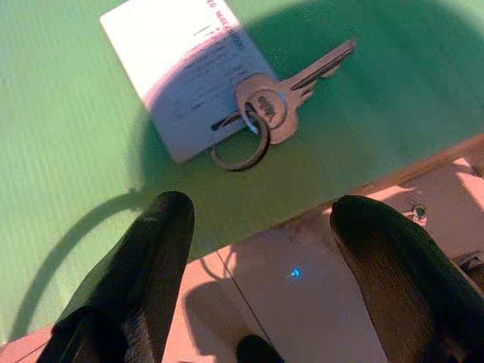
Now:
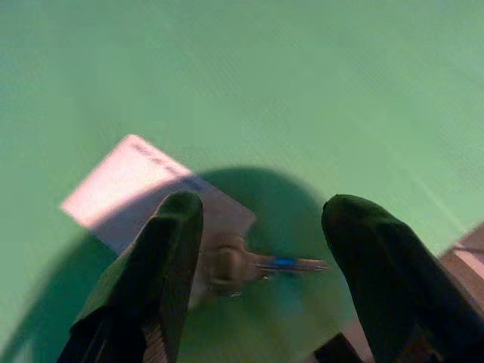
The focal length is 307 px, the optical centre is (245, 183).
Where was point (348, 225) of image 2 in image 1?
on the gripper
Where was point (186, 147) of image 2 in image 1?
out of view
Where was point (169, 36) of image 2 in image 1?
out of view
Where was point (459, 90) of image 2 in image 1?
out of view
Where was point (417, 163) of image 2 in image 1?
out of view
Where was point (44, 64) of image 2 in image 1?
out of view
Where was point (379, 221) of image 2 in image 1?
on the gripper
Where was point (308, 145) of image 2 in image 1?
out of view
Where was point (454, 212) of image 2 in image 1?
out of view
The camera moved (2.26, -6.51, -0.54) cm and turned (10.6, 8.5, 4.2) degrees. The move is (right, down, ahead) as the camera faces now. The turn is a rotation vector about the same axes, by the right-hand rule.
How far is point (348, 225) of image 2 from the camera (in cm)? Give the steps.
Same point in image 1: it moves with the camera, so can't triangulate
Depth by eye ~ 8.8 cm
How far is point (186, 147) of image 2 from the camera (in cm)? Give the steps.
Same point in image 1: out of view, so can't triangulate
Depth by eye ~ 14.4 cm
